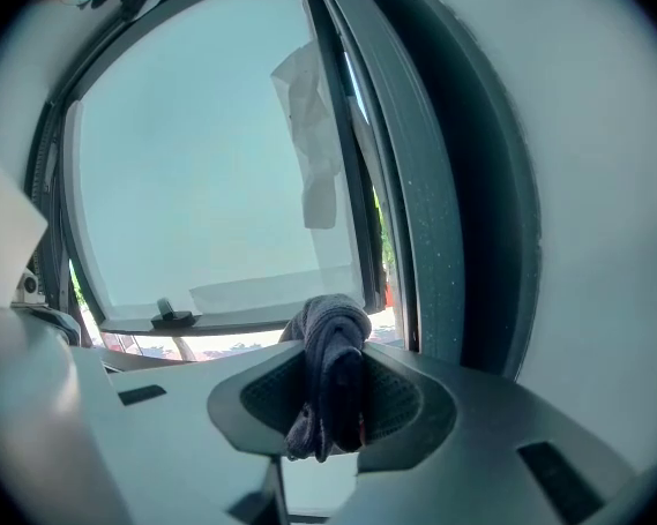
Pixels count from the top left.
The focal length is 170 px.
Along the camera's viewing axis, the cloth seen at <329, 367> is 7.5 centimetres out.
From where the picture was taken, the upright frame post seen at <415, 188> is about 7.3 centimetres away.
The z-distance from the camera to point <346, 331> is 8.5 centimetres.
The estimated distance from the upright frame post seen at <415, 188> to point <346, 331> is 7.8 centimetres.
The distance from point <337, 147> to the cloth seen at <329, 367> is 20.0 centimetres.
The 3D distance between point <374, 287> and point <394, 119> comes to 21.0 centimetres.
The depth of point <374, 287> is 24.5 centimetres.
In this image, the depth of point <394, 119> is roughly 6.7 centimetres.
